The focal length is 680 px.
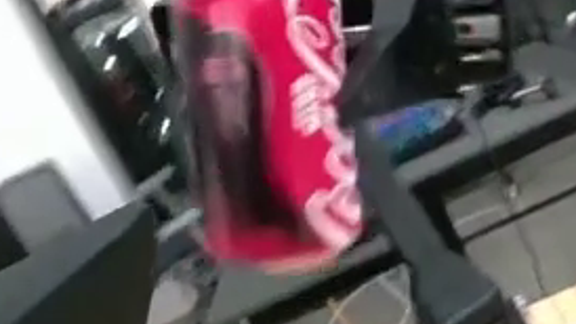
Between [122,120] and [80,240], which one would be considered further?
[122,120]

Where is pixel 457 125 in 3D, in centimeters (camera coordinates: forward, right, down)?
(114.8, 29.2, -6.3)

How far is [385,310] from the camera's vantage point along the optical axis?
2854 mm

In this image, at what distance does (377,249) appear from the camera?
3.587 ft

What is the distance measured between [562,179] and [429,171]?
7.473ft

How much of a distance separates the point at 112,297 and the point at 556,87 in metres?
1.097

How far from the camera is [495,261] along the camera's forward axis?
8.954ft

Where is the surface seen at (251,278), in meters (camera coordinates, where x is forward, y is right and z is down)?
(1.251, -0.062, 0.207)

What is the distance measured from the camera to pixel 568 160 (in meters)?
3.232

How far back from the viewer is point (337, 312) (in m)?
3.055

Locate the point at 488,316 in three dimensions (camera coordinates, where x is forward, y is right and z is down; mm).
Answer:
(652, 195, 149)

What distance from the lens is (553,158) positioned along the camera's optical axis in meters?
3.343

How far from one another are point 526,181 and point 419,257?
109.25 inches

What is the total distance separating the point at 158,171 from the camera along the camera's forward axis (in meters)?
3.830

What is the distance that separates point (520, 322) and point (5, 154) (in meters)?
3.188

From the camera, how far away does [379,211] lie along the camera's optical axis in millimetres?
698

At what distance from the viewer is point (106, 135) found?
3.787 meters

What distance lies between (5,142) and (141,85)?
72.4 cm

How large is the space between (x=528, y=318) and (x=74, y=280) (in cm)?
82.6

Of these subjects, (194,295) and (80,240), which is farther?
(194,295)
